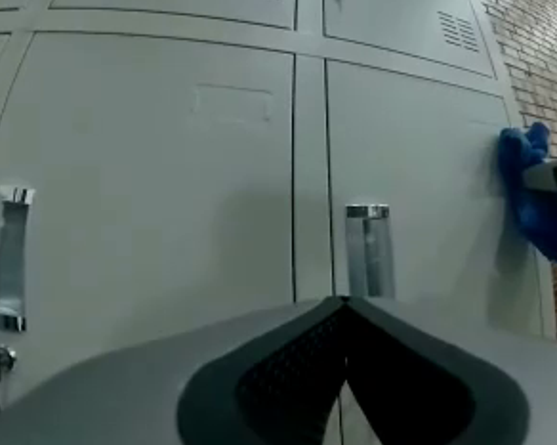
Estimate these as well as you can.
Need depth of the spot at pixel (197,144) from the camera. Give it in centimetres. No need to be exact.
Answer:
That's 23 cm.
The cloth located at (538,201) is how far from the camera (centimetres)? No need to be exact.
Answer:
Maybe 23 cm.
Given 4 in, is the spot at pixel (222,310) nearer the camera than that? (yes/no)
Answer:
no
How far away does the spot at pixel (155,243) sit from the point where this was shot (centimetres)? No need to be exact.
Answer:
Depth: 22 cm.
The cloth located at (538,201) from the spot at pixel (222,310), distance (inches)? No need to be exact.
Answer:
13 in
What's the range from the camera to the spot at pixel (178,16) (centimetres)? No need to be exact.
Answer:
Somewhere near 23 cm.
